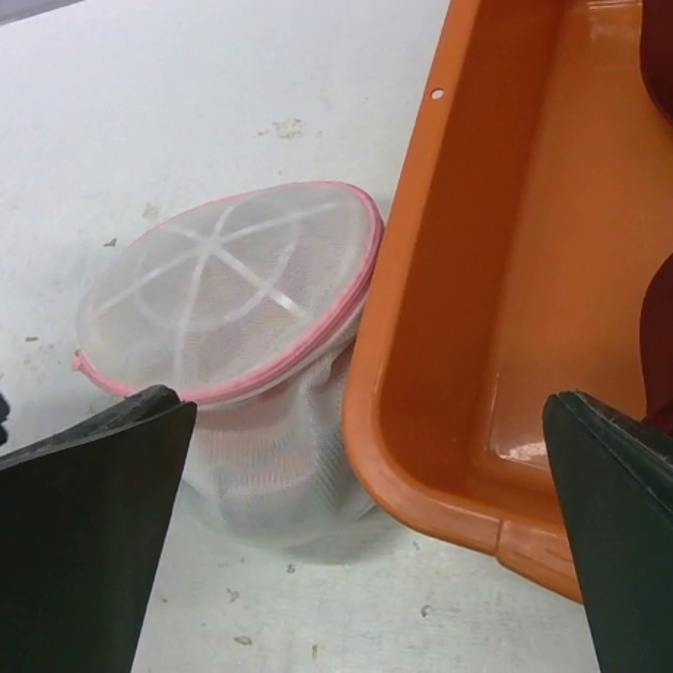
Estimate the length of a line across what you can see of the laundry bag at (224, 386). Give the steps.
Physical size ≈ 16.4 cm
Endpoints: (219, 527), (232, 197)
Size in pixels = √((232 - 219)² + (527 - 197)²) = 330 px
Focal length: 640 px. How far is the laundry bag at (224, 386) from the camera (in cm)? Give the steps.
Distance = focal length · physical size / size in pixels = 640 · 16.4 / 330 = 31.8 cm
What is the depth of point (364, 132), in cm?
44.0
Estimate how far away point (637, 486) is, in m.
0.10
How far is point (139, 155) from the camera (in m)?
0.51
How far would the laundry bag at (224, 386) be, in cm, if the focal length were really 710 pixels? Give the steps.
Distance = focal length · physical size / size in pixels = 710 · 16.4 / 330 = 35.3 cm
